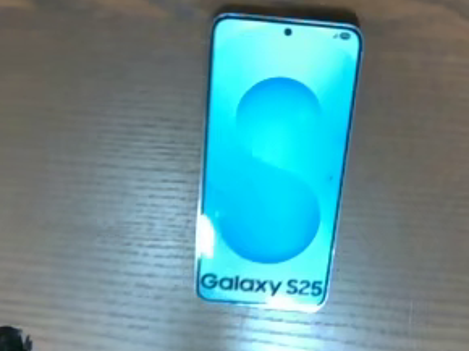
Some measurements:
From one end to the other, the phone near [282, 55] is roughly 6 inches.
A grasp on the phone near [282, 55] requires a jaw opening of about 3 inches.
